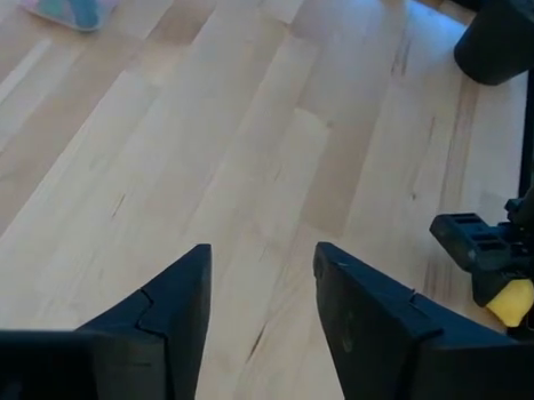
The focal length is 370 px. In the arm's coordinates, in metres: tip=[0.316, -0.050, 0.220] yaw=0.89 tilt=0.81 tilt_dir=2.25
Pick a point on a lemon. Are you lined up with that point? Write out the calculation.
Lemon: pixel (511, 300)
Where the gripper would land if lowered straight down: (177, 331)
Offset right in the picture ≈ 0.304 m
Offset up in the picture ≈ 0.029 m
Picture right, in the arm's axes = (cos(yaw), sin(yaw)) = (cos(0.89), sin(0.89)) = (0.629, 0.777)
Picture up, in the arm's axes = (-sin(yaw), cos(yaw)) = (-0.777, 0.629)
Move = offset right × picture right + offset up × picture up = 0.304 × (0.629, 0.777) + 0.029 × (-0.777, 0.629) = (0.169, 0.254) m
New position = tip + move = (0.316, -0.050) + (0.169, 0.254) = (0.485, 0.204) m
Distance to move = √(0.169² + 0.254²) = 0.305 m
Lined up (within 0.02 m)? 0.305 ≥ 0.02, so no
